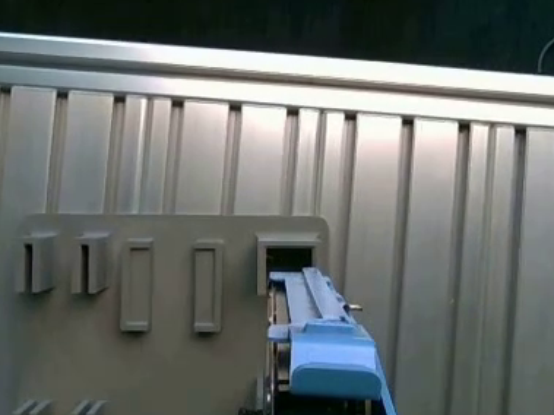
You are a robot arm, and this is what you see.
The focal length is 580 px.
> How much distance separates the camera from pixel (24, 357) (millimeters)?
387 millimeters
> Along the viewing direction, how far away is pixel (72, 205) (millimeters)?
392 millimeters
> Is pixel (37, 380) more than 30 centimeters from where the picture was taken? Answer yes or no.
Yes
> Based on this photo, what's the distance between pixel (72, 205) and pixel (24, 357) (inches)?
4.1 inches
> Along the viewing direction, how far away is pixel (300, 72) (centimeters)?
39.1 centimeters
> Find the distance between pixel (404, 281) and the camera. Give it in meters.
0.397 meters
